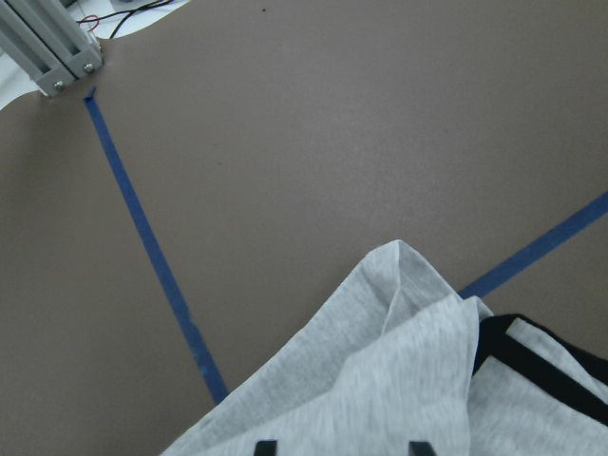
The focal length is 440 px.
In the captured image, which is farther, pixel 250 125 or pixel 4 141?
pixel 4 141

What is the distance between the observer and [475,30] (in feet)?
1.116

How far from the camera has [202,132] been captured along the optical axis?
362 millimetres

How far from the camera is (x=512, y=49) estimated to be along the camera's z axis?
1.059ft

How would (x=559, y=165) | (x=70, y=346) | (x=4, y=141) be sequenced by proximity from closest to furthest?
1. (x=559, y=165)
2. (x=70, y=346)
3. (x=4, y=141)

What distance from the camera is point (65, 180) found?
0.374m

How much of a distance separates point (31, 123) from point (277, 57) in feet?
0.813

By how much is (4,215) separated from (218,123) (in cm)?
19.9

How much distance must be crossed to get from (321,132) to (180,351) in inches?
7.20

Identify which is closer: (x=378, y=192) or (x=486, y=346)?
(x=486, y=346)

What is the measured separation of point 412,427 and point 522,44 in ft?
0.922

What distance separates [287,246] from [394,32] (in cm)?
20.5

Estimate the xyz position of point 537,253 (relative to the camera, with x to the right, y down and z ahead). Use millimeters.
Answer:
(132, 15, 249)

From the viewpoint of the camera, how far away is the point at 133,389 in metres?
0.270

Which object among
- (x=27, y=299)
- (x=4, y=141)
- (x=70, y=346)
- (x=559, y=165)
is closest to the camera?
(x=559, y=165)

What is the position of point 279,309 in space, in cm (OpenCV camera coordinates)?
(-1.6, 5.1, 27.2)

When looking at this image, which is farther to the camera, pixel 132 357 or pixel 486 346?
pixel 132 357

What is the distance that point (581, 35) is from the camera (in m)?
0.313

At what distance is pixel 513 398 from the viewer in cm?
21.5

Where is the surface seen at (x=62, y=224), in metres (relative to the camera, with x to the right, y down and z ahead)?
(-0.194, -0.002, 0.350)

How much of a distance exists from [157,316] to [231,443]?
3.94 inches

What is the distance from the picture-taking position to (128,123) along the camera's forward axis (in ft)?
1.275

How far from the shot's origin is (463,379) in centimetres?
20.8
